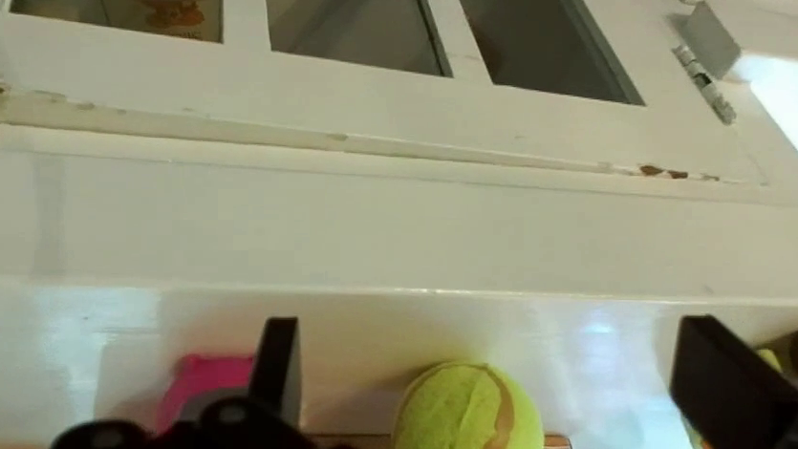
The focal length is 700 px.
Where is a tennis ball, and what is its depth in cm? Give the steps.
Pixel: (467, 427)
Endpoints: (392, 442), (540, 420)
Size in the image = √((540 − 392)² + (442 − 420)²) = 150 px
Real size ≈ 6.1 cm
Distance = focal length × real size / size in the image = 700 × 6.1 / 150 = 28.5 cm
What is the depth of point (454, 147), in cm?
35.5
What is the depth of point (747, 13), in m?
0.51
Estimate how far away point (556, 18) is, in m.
0.51
